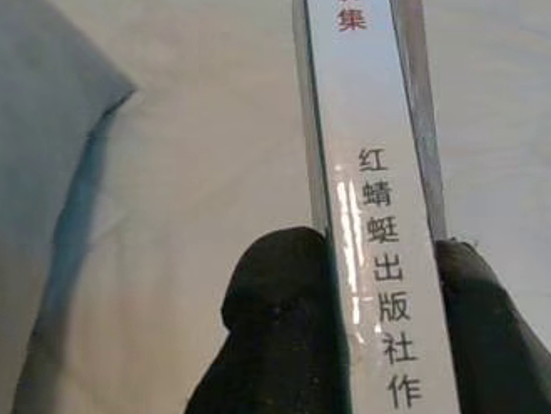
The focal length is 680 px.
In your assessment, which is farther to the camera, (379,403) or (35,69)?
(35,69)

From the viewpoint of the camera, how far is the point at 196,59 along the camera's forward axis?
1.672 feet

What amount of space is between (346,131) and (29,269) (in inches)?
10.40

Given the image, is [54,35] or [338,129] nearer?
[338,129]

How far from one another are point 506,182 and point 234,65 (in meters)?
0.222

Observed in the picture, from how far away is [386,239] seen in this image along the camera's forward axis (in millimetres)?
69

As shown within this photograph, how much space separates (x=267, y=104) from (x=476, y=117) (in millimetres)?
135

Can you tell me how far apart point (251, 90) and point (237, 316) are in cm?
39.8

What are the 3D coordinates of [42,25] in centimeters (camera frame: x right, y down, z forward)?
(-13.2, -10.2, 39.4)

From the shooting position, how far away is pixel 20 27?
0.372m

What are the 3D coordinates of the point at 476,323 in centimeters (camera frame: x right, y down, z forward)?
(2.1, 1.2, 7.0)

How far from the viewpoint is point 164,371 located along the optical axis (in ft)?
1.041

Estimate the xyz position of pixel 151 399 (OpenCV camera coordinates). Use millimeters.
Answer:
(-56, 87, 308)

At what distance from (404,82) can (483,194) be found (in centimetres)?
28.8

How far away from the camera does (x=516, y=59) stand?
423 millimetres

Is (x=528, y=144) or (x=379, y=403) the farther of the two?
(x=528, y=144)

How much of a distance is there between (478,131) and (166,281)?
0.193 metres

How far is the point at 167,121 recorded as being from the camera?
18.13 inches

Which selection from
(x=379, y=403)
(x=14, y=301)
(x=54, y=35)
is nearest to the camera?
(x=379, y=403)

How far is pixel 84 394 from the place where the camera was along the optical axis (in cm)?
31.8

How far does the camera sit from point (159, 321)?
1.112 feet

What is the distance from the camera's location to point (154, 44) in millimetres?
540

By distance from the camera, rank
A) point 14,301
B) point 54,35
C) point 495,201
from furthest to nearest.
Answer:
point 54,35, point 495,201, point 14,301
